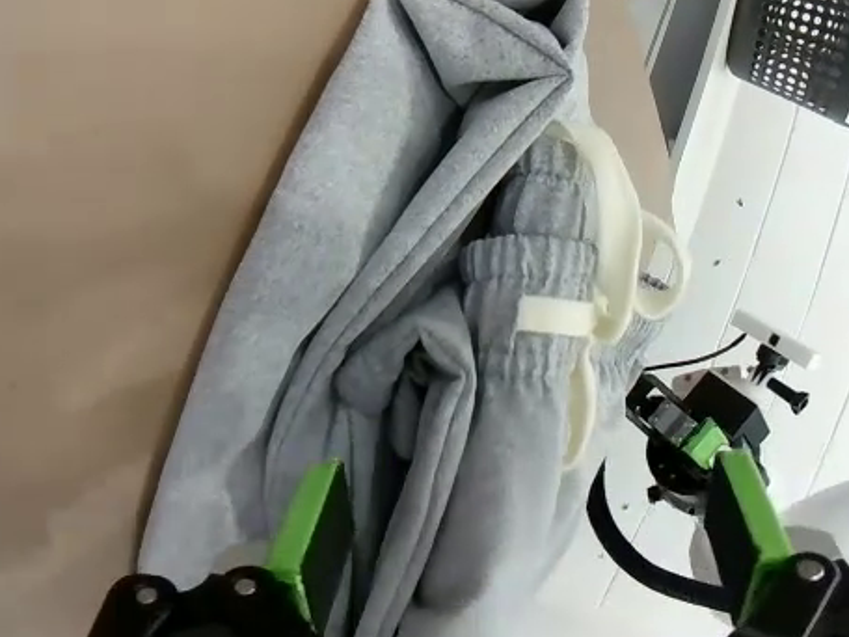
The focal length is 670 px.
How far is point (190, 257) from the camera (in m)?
0.14
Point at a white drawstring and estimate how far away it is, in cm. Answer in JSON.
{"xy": [632, 233], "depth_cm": 18.7}
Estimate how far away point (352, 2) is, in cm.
15.3
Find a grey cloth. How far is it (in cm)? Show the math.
Pixel: (365, 345)
Edge pixels: (250, 247), (572, 364)
Apparent span = √((572 − 250)² + (364 − 247)²) = 343 px
Physical span ≈ 8.9 cm
Distance = focal length × physical span / apparent span = 670 × 8.9 / 343 = 17.4 cm
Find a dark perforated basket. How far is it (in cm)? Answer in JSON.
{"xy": [801, 23], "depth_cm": 84.2}
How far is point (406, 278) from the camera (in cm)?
17.8
